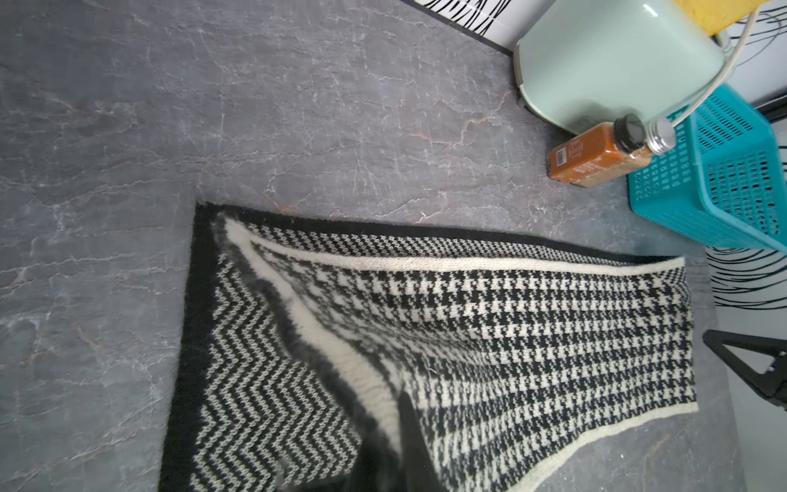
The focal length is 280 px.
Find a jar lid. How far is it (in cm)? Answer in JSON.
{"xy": [627, 127], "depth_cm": 32.4}
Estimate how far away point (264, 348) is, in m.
0.234
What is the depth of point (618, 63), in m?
0.323
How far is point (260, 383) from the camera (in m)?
0.229
